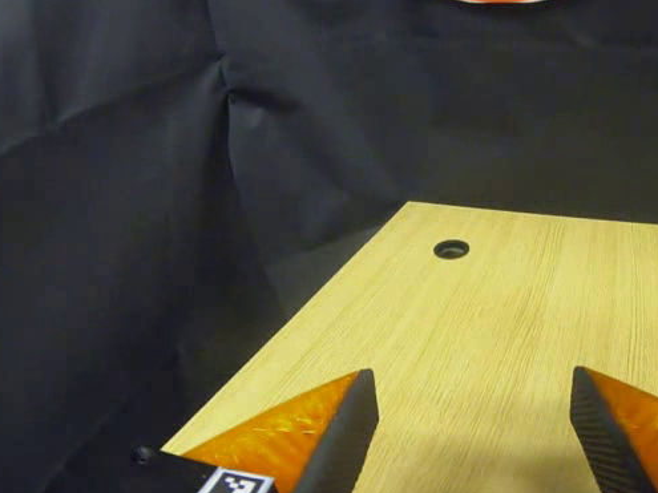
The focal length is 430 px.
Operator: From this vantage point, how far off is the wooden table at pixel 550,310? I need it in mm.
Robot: 403 mm
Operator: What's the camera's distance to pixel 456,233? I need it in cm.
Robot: 57.1 cm
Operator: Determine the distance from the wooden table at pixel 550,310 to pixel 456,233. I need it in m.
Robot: 0.204 m
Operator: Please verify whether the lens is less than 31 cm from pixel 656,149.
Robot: No
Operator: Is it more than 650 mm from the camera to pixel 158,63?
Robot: No
